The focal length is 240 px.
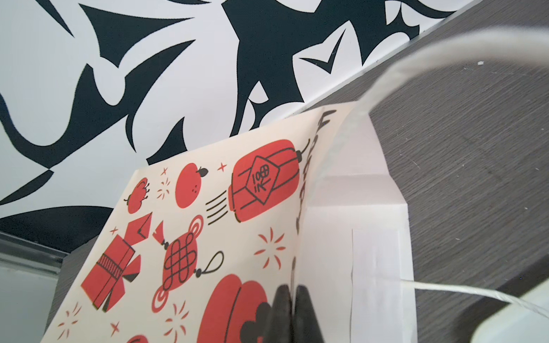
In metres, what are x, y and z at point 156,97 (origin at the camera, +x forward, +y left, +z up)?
(0.352, 0.168, 0.101)

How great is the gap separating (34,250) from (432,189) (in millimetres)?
630

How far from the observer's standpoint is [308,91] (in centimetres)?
41.7

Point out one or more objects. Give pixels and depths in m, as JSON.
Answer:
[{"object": "paper bag", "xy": [199, 220], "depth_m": 0.176}]

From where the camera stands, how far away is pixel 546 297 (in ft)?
0.549

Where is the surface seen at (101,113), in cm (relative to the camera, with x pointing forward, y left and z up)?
(34.4, 23.9, 7.6)

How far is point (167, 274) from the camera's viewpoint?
16.7 cm

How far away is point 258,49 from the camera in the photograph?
35.1cm

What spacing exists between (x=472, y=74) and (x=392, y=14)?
160mm

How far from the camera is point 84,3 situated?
0.268 m

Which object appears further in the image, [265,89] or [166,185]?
[265,89]

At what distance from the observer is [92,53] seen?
298mm

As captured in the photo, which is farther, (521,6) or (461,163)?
(521,6)

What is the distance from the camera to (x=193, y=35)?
317mm

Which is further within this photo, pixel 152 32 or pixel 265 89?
pixel 265 89

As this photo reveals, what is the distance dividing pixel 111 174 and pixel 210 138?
0.548 feet

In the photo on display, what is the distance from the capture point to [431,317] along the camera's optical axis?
195 mm

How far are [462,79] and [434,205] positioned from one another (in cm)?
18.9
